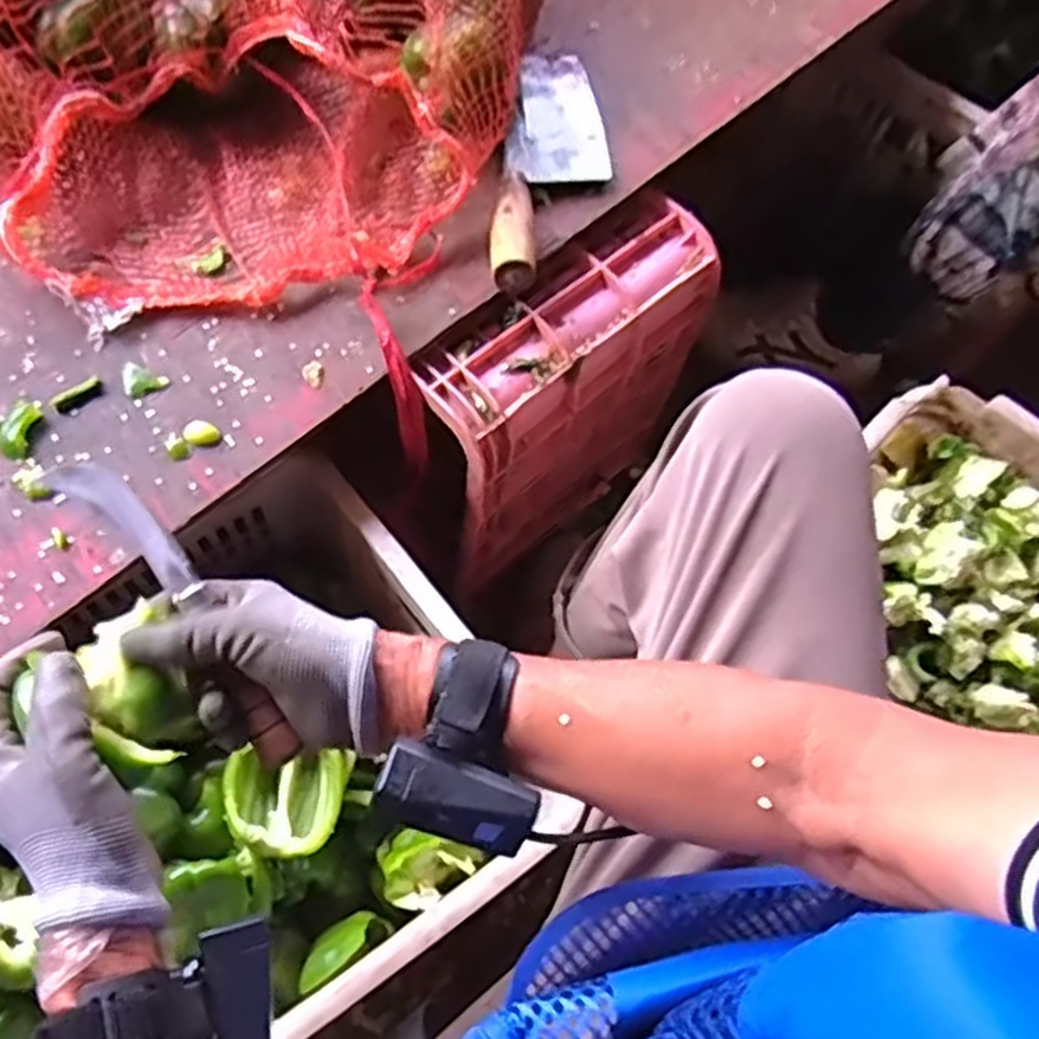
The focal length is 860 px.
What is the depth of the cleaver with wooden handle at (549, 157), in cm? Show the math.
Endpoints: (560, 54), (517, 297)
True size ≈ 19.1 cm
Size in pixels = √((560 − 517)² + (297 − 54)²) = 247 px
Distance from the camera = focal length × true size / size in pixels = 860 × 19.1 / 247 = 66.5 cm
